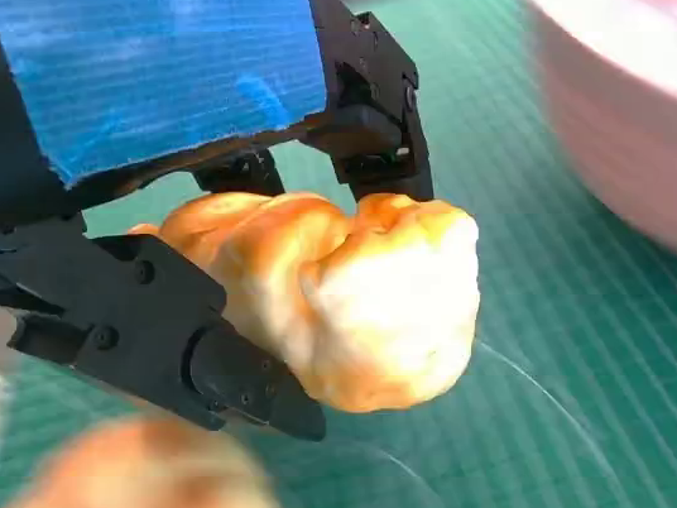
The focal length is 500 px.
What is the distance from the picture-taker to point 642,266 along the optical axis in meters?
0.199

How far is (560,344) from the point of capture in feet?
0.600

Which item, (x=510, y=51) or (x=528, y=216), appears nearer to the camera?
(x=528, y=216)

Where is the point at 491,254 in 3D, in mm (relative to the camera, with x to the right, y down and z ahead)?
(66, 0, 214)

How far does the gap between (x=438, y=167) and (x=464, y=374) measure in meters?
0.116

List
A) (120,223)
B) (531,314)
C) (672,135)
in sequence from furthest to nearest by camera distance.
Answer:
(120,223) → (531,314) → (672,135)

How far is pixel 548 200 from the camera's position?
230 mm

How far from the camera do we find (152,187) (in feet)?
0.942

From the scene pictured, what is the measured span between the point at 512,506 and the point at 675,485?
0.160 ft

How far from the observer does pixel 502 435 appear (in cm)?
16.5

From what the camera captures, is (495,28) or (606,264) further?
(495,28)

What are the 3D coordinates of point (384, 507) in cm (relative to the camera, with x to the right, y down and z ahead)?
(1.5, 8.1, 15.7)

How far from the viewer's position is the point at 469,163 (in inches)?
10.02

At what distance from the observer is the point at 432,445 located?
6.57 inches

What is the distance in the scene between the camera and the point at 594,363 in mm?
176

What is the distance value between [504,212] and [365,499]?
0.455 ft

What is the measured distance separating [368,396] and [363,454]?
70mm
